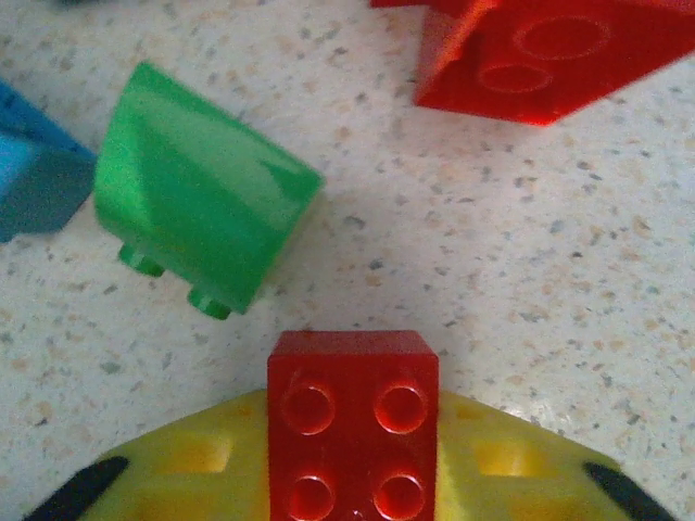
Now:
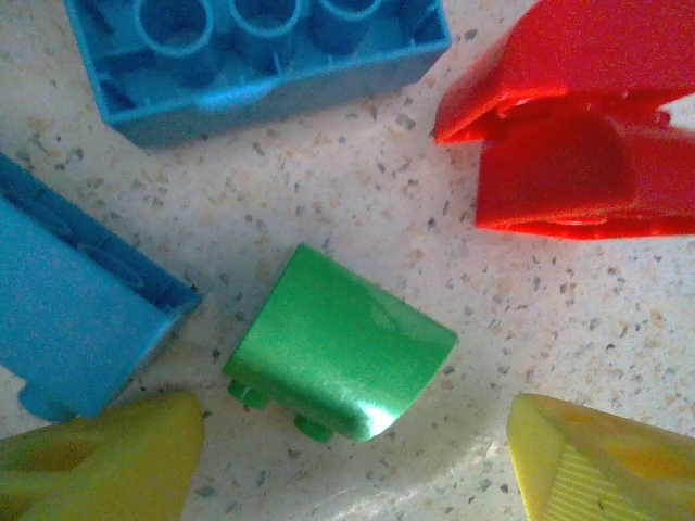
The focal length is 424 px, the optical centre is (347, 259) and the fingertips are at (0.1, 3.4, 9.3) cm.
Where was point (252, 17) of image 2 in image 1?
out of view
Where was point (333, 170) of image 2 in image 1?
[251, 36]
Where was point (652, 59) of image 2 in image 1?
out of view
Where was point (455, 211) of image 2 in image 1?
[390, 85]
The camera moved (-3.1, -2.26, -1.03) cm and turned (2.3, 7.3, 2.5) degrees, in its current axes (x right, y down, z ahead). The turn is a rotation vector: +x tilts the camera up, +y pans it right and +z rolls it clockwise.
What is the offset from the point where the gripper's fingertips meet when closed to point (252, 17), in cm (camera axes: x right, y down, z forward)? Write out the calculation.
Match in image 1: out of view, so can't triangulate
Depth ≈ 8.5 cm
Right of the camera = (x - centre x) · depth / focal length = (252 - 347) · 8.5 / 424 = -1.9 cm
Down from the camera = (y - centre y) · depth / focal length = (17 - 259) · 8.5 / 424 = -4.9 cm
Offset = (right, down, depth) - fingertips = (-1.9, -4.9, 8.5) - (0.1, 3.4, 9.3) = (-2.0, -8.3, -0.8) cm
Between the fingers? no
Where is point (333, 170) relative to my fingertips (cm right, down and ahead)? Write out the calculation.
Match in image 1: (251, 36)
Lens distortion: small
Without the rotation = (251, 36) rotated by (-2.3, -7.3, -2.5) degrees = (185, 55)
Parallax in x = 185 - 333 = -148 px
Pixels from centre = 185 - 347 = -162 px
Depth = (focal length · move right - pixels from centre · move ahead) / parallax = (424 · (-3.1) - (-162) · (-1.03)) / (-148) = (-1314.4 - 166.86) / (-148) = -1481.26 / (-148) = 10.0 cm
Right of the camera = (x - centre x) · depth / focal length = (333 - 347) · 10.0 / 424 = -0.3 cm
Down from the camera = (y - centre y) · depth / focal length = (170 - 259) · 10.0 / 424 = -2.1 cm
Offset = (right, down, depth) - fingertips = (-0.3, -2.1, 10.0) - (0.1, 3.4, 9.3) = (-0.4, -5.5, 0.7) cm
Between the fingers? no
